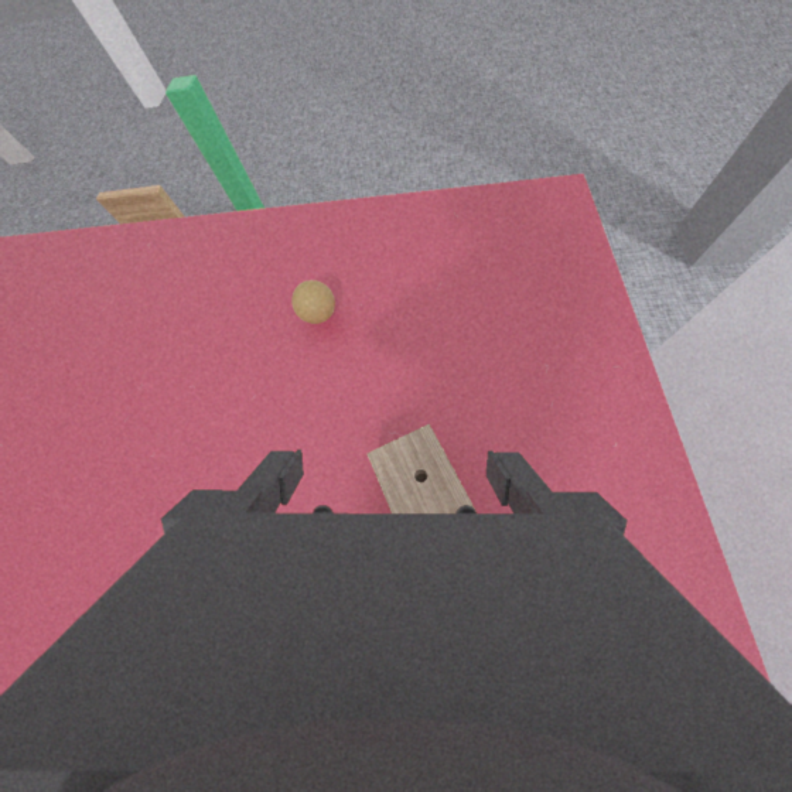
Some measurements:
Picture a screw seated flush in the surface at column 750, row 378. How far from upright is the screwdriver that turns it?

About 90 deg

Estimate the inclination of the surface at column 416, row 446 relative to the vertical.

About 90 deg

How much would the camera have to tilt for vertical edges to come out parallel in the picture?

About 65 deg

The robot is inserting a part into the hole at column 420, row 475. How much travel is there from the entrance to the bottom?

About 0.6in

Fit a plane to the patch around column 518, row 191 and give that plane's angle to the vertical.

About 90 deg

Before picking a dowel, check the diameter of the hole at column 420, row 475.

About 0.4in

